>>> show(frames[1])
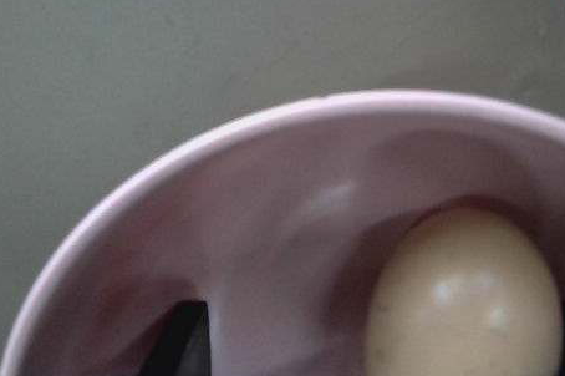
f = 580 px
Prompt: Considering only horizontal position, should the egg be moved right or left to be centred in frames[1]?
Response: left

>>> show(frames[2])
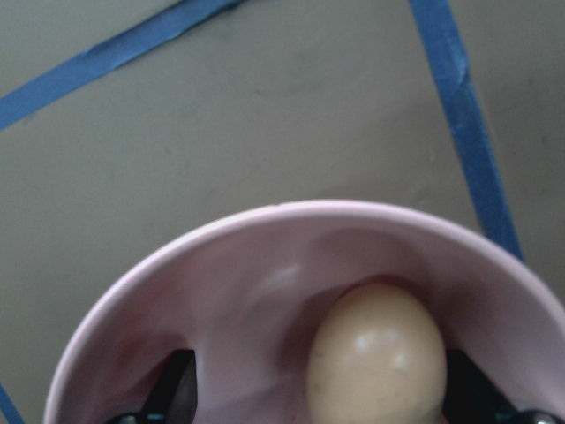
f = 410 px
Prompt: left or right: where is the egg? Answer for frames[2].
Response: right

